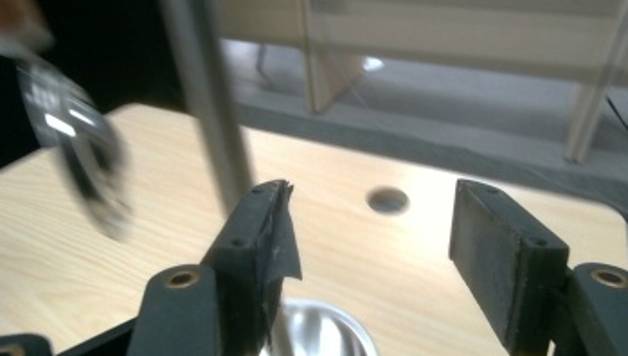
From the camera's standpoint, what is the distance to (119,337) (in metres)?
0.064

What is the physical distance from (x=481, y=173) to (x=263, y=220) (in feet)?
5.877

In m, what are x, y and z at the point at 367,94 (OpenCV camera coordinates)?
(0.340, -0.522, 2.436)

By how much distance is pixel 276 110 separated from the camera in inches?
93.88

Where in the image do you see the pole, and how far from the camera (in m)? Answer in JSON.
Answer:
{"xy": [200, 76], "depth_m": 0.148}

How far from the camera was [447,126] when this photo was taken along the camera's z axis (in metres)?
2.051

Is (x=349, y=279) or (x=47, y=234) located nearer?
(x=349, y=279)

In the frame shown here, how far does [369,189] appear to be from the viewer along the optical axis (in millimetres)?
473

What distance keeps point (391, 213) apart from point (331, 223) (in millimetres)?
68

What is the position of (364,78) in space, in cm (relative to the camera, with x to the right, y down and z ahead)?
(34.3, -67.3, 263.3)

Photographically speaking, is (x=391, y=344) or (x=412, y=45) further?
(x=412, y=45)

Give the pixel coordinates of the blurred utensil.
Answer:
[80, 148]

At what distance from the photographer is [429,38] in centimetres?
172.7

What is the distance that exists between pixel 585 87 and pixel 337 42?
1110 millimetres

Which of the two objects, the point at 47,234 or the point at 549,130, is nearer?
the point at 47,234

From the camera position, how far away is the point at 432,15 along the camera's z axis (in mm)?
1657

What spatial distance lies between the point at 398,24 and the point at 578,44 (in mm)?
725

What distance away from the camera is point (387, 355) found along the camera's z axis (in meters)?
0.309

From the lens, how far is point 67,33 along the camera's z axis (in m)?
1.346
